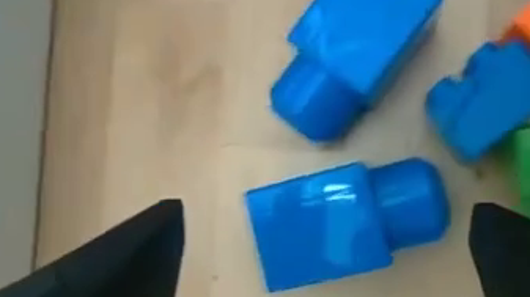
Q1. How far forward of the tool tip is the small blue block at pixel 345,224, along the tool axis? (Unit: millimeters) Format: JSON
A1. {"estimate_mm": 36}

